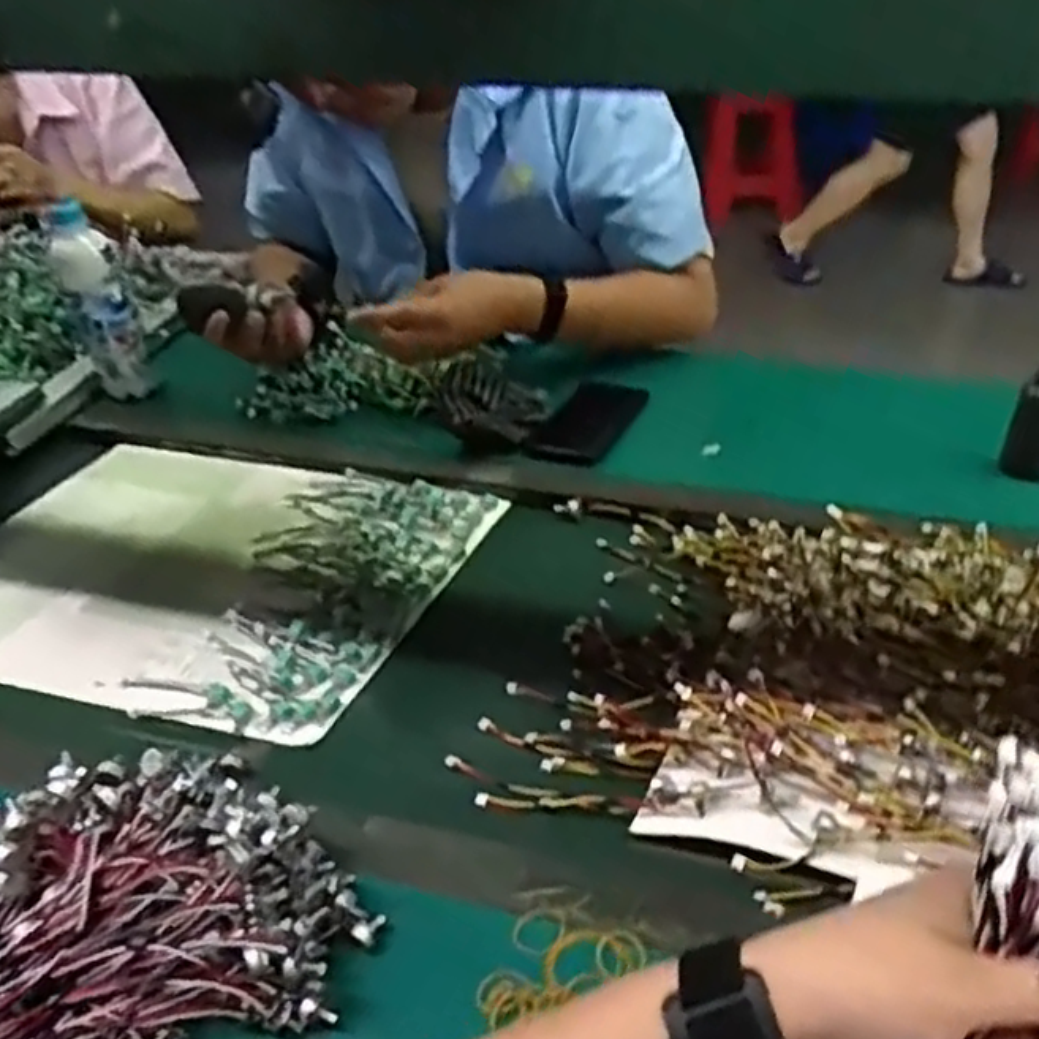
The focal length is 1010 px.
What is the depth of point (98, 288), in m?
1.058
